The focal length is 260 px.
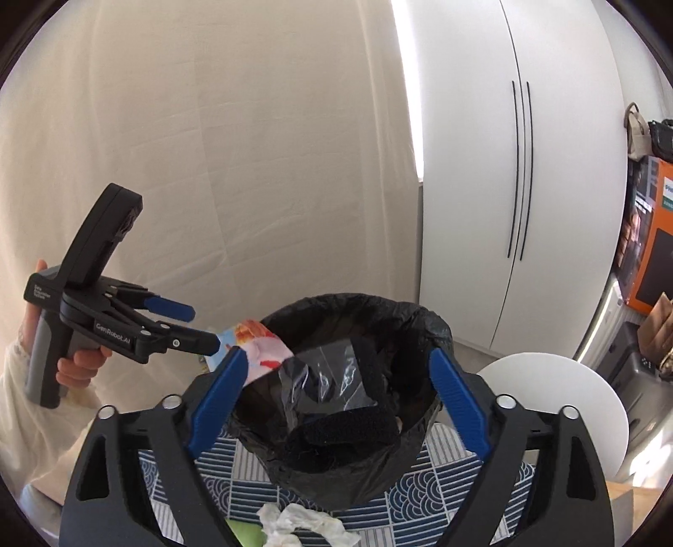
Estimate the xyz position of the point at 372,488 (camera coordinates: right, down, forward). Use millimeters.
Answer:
(32, 179, 167)

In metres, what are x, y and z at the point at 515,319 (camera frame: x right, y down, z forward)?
(0.904, 0.202, 1.060)

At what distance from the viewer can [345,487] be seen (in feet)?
0.512

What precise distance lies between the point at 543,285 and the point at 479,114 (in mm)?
798

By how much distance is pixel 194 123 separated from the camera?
0.423 meters

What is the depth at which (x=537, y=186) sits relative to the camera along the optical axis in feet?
2.498

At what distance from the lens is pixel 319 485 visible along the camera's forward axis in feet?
0.519

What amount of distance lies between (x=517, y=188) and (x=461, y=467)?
1.035 metres

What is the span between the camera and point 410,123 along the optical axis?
0.981m

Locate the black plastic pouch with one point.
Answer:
(341,400)

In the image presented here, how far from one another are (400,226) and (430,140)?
44.1 centimetres

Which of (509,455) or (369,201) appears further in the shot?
(369,201)

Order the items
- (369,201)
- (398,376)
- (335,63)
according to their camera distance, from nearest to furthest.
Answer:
(398,376) → (335,63) → (369,201)

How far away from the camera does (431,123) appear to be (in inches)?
38.14

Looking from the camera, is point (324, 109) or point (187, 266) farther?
point (324, 109)

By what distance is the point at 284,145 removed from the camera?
0.599 meters

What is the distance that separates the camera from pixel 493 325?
117.2cm

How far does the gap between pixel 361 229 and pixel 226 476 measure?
2.727 feet
